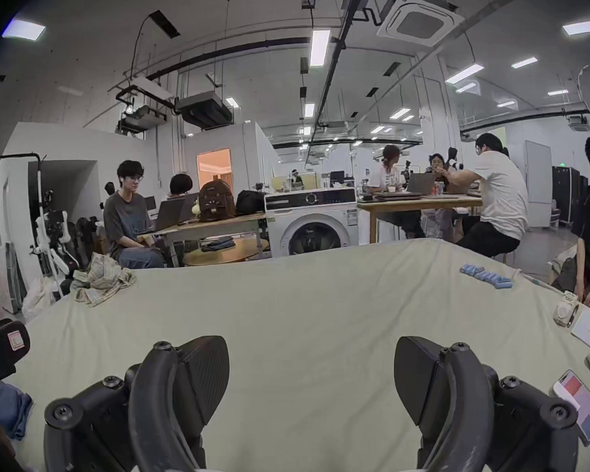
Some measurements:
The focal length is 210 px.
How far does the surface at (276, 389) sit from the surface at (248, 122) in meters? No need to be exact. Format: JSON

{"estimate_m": 6.6}

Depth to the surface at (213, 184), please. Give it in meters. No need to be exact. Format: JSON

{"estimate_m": 1.3}

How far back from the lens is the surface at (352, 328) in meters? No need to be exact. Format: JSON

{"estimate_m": 0.4}

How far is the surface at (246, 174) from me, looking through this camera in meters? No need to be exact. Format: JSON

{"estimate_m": 6.0}

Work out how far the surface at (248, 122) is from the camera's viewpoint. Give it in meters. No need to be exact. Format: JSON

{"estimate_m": 5.7}

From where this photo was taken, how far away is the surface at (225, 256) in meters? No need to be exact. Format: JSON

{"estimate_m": 1.6}

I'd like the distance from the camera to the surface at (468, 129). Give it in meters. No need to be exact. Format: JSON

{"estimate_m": 4.8}

